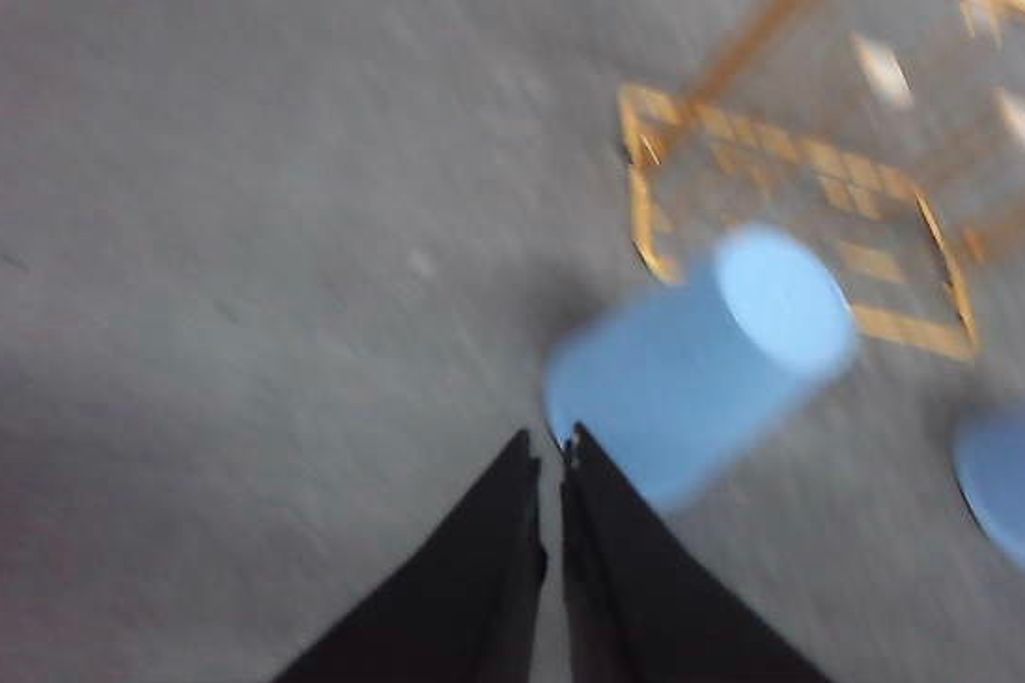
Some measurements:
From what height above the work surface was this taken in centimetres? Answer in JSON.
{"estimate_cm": 30.1}
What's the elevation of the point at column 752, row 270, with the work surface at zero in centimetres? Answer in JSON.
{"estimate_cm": 10.9}
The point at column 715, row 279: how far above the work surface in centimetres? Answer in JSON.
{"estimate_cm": 10.7}
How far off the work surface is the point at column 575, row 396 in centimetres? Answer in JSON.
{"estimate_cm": 1.8}
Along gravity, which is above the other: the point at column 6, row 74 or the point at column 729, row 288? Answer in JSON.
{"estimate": "point at column 729, row 288"}
